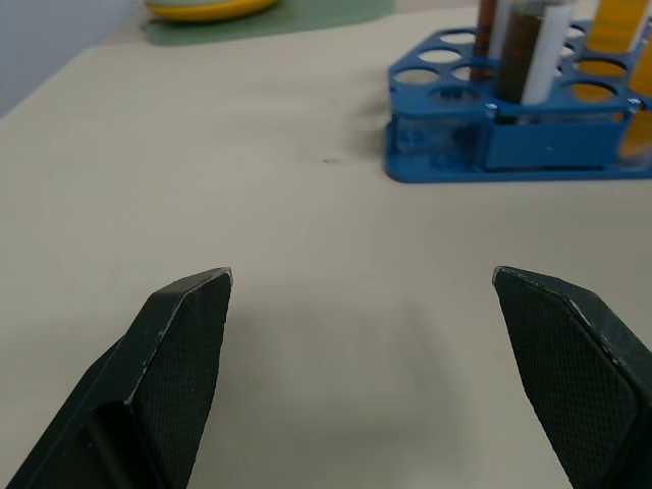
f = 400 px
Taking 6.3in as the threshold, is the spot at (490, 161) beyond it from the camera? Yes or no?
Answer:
yes
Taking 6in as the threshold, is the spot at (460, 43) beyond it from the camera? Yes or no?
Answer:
yes
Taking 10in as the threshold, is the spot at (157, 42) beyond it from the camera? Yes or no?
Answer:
yes
